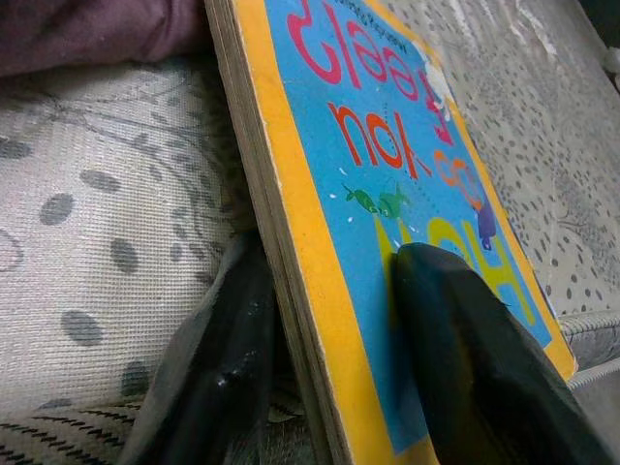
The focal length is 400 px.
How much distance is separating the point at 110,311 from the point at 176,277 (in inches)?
0.63

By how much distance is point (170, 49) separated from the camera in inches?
4.51

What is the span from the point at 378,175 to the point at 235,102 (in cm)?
4.9

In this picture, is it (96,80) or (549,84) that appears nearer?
(96,80)

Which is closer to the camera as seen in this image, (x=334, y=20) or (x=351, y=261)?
(x=351, y=261)

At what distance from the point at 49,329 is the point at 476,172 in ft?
0.62

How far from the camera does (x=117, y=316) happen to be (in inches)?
3.35

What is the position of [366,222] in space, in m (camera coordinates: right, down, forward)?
(0.016, -0.002, 0.107)

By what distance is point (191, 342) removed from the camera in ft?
0.23

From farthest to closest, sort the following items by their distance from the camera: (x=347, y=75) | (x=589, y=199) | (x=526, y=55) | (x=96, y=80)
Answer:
(x=526, y=55), (x=589, y=199), (x=347, y=75), (x=96, y=80)

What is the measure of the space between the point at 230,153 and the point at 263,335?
66 millimetres

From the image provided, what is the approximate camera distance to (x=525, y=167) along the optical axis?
271 mm

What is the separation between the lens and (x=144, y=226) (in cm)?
9.5

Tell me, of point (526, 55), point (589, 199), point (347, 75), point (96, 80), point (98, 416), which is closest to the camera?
point (98, 416)

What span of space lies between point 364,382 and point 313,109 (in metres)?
0.07

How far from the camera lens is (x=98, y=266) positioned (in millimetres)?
87

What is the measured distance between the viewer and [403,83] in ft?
0.59

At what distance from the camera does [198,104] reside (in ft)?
0.39

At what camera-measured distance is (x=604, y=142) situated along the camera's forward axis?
0.46m

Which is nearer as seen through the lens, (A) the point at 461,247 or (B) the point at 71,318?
(B) the point at 71,318

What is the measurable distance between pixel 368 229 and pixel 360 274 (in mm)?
17

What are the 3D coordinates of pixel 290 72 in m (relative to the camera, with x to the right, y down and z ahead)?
(-0.005, -0.045, 0.112)

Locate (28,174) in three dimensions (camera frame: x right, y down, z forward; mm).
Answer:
(-60, -12, 85)
